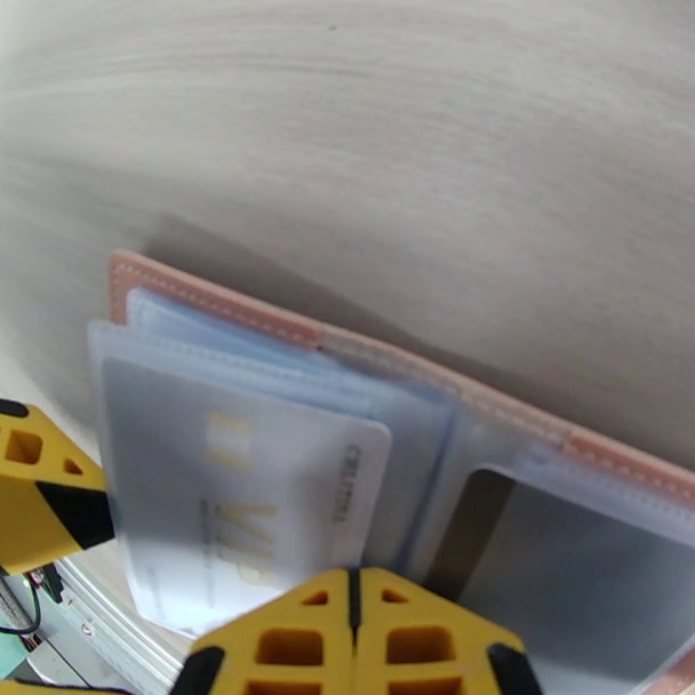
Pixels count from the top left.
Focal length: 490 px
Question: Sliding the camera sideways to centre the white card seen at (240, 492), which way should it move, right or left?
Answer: Left

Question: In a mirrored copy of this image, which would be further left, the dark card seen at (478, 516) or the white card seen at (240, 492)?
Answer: The dark card

